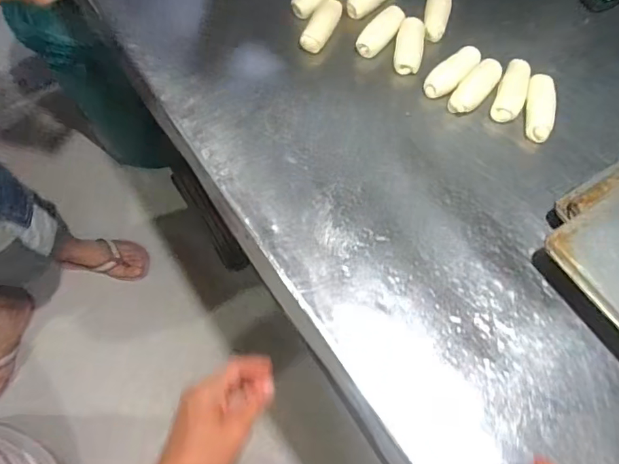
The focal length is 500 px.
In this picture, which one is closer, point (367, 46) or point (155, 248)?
point (367, 46)

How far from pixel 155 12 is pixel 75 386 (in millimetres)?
1004

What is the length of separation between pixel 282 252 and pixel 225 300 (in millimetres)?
770

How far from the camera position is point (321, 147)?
664 mm

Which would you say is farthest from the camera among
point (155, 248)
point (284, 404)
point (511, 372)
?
point (155, 248)

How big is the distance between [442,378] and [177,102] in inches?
19.68

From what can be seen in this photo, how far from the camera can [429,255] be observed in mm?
599

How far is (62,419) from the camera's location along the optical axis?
50.59 inches

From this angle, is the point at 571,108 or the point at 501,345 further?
the point at 571,108

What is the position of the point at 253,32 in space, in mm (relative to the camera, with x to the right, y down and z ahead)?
(-86, -310, 763)

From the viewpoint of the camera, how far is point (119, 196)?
146.0 cm

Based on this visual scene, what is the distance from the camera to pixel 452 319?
0.56m

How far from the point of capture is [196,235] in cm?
137.6

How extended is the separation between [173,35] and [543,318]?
2.084 feet

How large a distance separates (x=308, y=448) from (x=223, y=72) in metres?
0.89

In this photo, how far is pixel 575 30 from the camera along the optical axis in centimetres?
76.1

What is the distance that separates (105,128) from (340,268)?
45.39 inches

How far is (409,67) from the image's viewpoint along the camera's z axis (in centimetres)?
69.1

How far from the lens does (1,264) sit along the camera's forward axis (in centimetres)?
120.9

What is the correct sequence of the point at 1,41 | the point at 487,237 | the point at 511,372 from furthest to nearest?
1. the point at 1,41
2. the point at 487,237
3. the point at 511,372

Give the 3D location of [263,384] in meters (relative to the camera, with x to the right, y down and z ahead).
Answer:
(-0.047, 0.158, 0.516)

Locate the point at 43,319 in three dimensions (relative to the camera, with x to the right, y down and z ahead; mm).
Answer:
(-702, 231, 1324)

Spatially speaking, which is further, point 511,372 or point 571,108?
point 571,108
